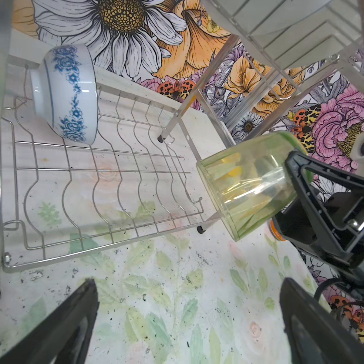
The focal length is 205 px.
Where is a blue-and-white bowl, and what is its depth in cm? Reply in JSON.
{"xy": [70, 94], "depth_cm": 22.0}
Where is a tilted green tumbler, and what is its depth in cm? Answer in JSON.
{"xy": [243, 186], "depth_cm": 18.4}
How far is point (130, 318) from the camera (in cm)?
25.2
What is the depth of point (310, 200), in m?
0.172
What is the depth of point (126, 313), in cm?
25.2
